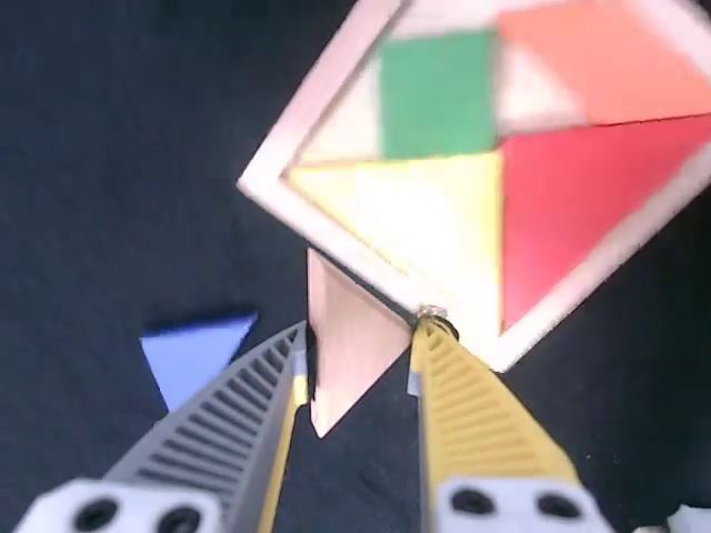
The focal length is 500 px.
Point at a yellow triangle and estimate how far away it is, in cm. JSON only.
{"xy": [428, 213], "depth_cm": 17.1}
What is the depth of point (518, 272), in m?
0.174
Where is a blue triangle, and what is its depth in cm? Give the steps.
Location: (186, 355)
Edge pixels: (153, 375), (244, 338)
Size in the image = sqrt((244 - 153)**2 + (375 - 338)**2) = 98 px
Actual size ~ 4.0 cm
Depth = focal length * actual size / size in the image = 500 * 4.0 / 98 = 20.4 cm
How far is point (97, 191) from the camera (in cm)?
17.9
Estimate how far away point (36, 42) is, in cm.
16.1
